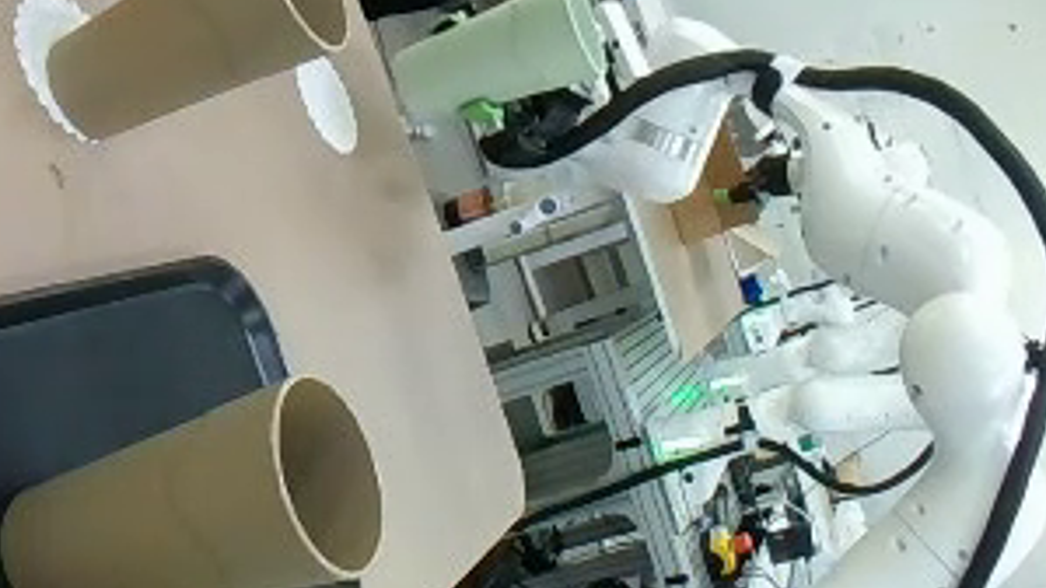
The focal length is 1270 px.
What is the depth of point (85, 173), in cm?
69.7
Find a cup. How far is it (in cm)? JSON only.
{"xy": [246, 502], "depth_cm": 48.8}
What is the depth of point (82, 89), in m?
0.682
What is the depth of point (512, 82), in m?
0.983
